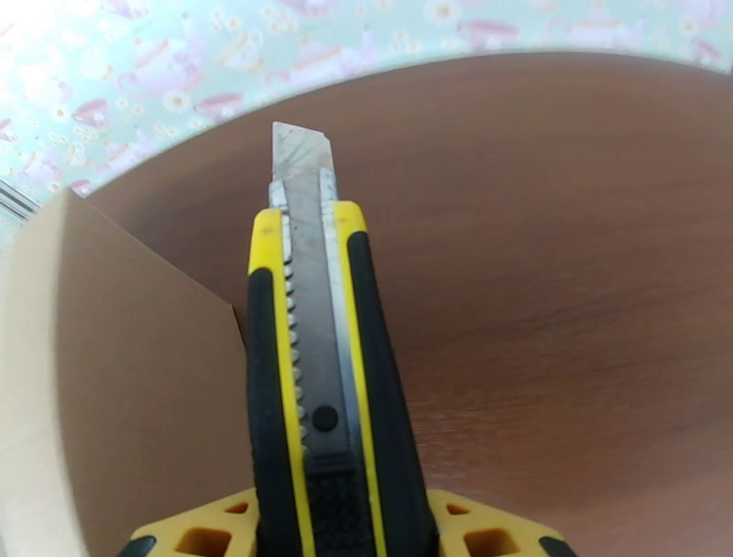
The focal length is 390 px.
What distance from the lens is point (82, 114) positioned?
1.192 feet

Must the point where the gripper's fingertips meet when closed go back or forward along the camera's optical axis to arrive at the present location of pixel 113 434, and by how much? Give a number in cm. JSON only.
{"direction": "forward", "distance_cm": 2.3}

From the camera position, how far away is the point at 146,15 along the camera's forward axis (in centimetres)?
25.8

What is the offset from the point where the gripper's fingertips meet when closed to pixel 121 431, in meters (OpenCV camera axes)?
(-0.089, -0.002, 0.029)

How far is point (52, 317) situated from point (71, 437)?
0.04 metres

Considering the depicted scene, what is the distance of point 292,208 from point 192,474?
0.13 m

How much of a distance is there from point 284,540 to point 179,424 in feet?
0.39

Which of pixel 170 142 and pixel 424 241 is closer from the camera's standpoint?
pixel 424 241

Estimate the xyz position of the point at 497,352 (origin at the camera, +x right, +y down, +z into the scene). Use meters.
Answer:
(0.081, 0.025, 0.207)

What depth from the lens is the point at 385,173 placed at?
0.28 metres

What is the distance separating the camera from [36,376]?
9.7 cm

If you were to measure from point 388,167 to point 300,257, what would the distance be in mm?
215

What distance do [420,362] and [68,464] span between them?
0.612 feet

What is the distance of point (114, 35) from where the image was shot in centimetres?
26.9

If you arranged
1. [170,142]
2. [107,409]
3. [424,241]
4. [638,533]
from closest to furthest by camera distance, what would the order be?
[107,409]
[638,533]
[424,241]
[170,142]

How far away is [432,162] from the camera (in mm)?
265

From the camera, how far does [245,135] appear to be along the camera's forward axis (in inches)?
13.93

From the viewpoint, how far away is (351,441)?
6.9cm

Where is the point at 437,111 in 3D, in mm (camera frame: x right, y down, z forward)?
(69, -161, 281)

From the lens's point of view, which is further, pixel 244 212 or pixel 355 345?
pixel 244 212

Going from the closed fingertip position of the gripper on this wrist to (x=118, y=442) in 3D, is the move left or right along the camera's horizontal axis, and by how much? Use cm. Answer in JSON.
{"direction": "left", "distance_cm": 8.8}

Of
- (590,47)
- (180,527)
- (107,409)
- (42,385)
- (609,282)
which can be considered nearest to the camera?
(180,527)

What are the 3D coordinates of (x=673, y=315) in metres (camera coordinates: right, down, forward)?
(0.198, 0.005, 0.171)

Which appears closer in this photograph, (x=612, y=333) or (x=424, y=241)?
(x=612, y=333)

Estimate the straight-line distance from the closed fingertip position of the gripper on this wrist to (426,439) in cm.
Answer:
12.3

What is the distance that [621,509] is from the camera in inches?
5.86

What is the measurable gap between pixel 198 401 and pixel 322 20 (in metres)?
0.36
